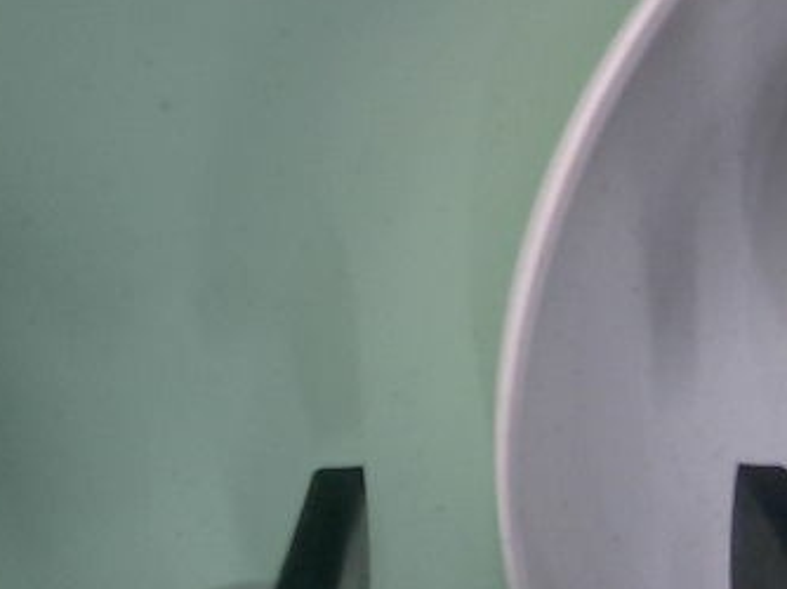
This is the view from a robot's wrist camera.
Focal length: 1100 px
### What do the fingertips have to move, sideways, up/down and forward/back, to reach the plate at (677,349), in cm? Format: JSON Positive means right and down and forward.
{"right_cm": 2.3, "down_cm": -1.6, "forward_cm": 3.9}

